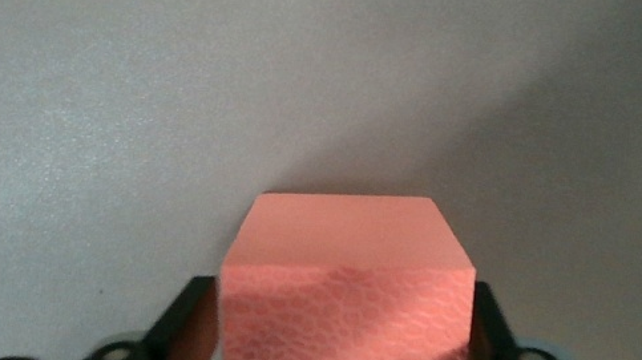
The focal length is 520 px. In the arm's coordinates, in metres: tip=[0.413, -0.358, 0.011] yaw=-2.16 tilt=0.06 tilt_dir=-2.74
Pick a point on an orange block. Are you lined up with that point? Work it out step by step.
Orange block: pixel (342, 314)
Going straight down, the gripper lands at: (340, 314)
Error right in the picture ≈ 0.002 m
Error up in the picture ≈ 0.023 m
Picture right, in the arm's axes = (cos(yaw), sin(yaw)) = (cos(-2.16), sin(-2.16)) = (-0.556, -0.831)
Picture up, in the arm's axes = (-sin(yaw), cos(yaw)) = (0.831, -0.556)
Move = error right · picture right + error up · picture up = 0.002 · (-0.556, -0.831) + 0.023 · (0.831, -0.556) = (0.018, -0.014) m
Goal = tip + move = (0.413, -0.358) + (0.018, -0.014) = (0.431, -0.372) m
Length of the move = √(0.018² + (-0.014)²) = 0.023 m
Lined up (within 0.02 m)? 0.023 ≥ 0.02, so no
